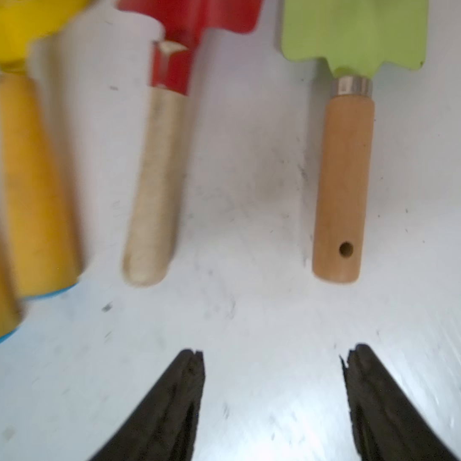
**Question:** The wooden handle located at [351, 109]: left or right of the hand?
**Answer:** Right.

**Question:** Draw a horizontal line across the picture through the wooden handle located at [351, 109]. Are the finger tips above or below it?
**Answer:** Below.

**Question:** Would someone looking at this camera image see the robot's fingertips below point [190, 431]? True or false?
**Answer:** False.

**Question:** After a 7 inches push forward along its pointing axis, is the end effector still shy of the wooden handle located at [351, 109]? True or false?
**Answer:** False.

